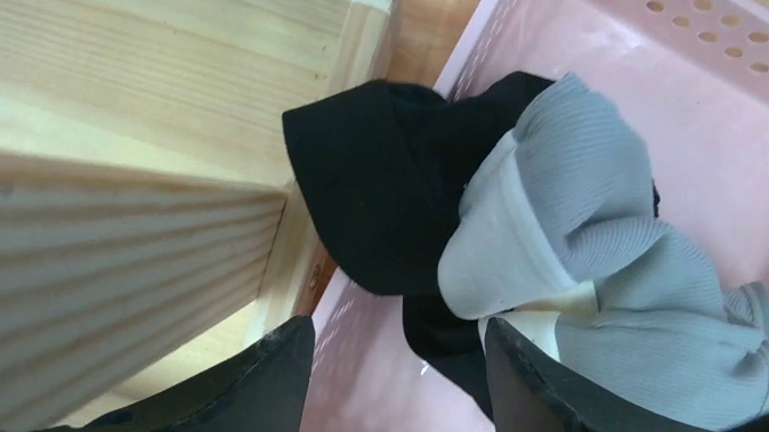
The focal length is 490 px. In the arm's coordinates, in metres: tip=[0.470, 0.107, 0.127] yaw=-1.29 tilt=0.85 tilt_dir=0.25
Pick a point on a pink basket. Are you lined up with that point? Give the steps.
Pink basket: pixel (767, 113)
Where the gripper would land, going straight down: (400, 304)
Error right in the picture ≈ 0.193 m
Error up in the picture ≈ 0.098 m
Picture right, in the arm's axes = (cos(yaw), sin(yaw)) = (cos(-1.29), sin(-1.29)) = (0.277, -0.961)
Picture up, in the arm's axes = (-sin(yaw), cos(yaw)) = (0.961, 0.277)
Move = error right · picture right + error up · picture up = 0.193 · (0.277, -0.961) + 0.098 · (0.961, 0.277) = (0.148, -0.158) m
New position = tip + move = (0.470, 0.107) + (0.148, -0.158) = (0.618, -0.051) m
Length of the move = √(0.148² + (-0.158)²) = 0.216 m
Lined up (within 0.02 m)? 0.216 ≥ 0.02, so no
